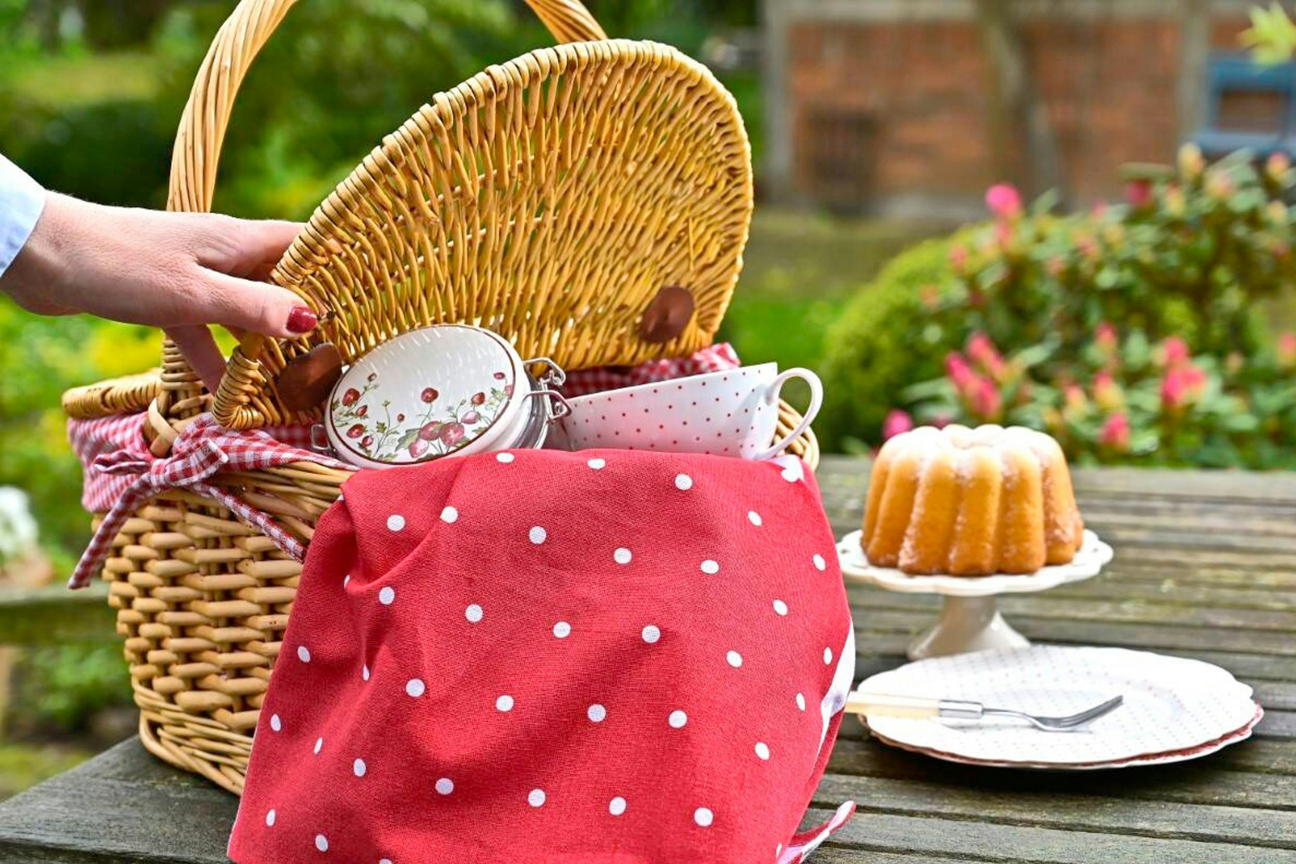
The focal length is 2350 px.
Of the two, the white cake stand and the gingham fabric bow, the one nearest the camera is the gingham fabric bow.
The white teacup at (691, 415) is at a depth of four feet.
